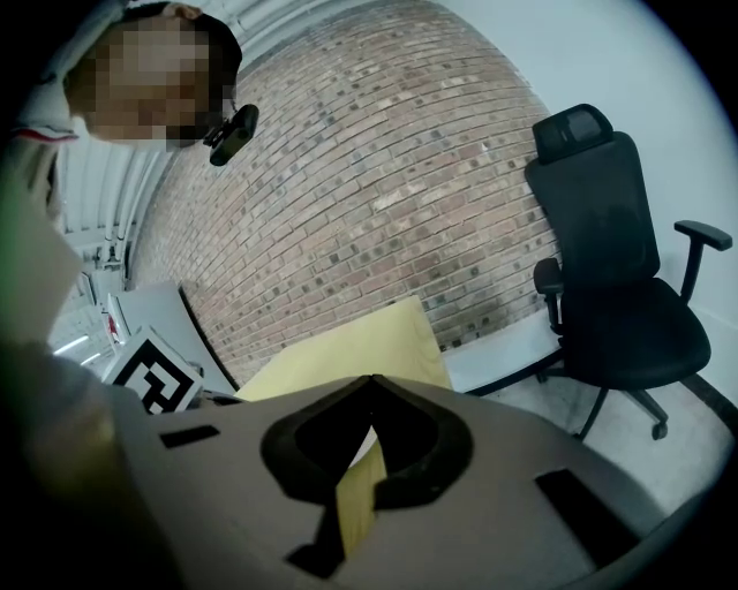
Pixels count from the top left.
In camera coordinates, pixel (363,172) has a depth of 63.5 cm.
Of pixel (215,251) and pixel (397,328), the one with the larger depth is pixel (215,251).
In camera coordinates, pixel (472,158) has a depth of 54.7 cm.
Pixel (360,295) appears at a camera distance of 78.3 cm.
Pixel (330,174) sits 65.5 cm from the camera.
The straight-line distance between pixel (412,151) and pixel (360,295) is 65.4 cm.
